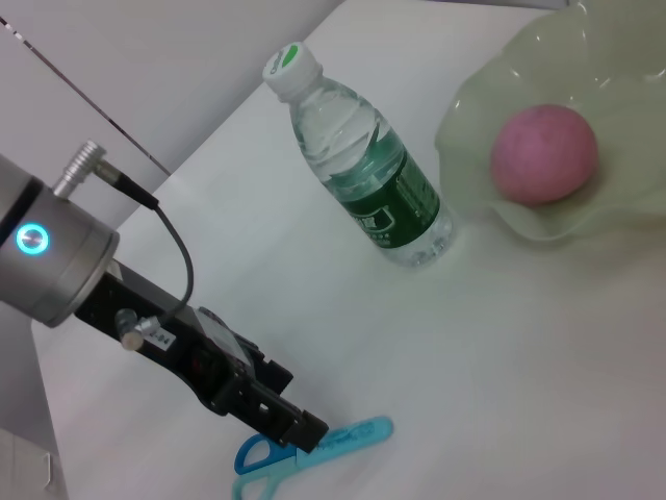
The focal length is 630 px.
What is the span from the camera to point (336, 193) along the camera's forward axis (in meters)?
0.414

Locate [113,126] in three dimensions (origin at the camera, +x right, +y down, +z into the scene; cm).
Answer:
(-28.2, -15.7, 79.5)

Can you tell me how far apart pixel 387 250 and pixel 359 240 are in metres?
0.071

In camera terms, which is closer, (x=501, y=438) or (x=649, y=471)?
(x=649, y=471)

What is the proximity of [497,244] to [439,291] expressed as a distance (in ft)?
0.166

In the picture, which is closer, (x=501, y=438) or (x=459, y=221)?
(x=501, y=438)

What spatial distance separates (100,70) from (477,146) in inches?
20.35

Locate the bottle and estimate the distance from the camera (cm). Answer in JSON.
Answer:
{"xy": [365, 173], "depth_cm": 39.6}

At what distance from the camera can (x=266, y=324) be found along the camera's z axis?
1.699 ft

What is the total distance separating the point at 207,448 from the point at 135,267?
12.11 inches

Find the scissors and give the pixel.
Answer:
[333,439]

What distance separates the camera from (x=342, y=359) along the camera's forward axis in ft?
1.459

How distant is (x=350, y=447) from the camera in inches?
15.24

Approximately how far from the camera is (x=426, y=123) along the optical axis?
566 mm

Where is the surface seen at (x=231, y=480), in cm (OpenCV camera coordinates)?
(-7.4, 15.7, 43.5)

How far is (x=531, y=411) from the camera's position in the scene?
1.124ft

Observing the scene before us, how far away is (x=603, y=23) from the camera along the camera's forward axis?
0.443m

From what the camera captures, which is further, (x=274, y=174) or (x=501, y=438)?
(x=274, y=174)

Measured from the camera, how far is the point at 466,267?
0.433 m
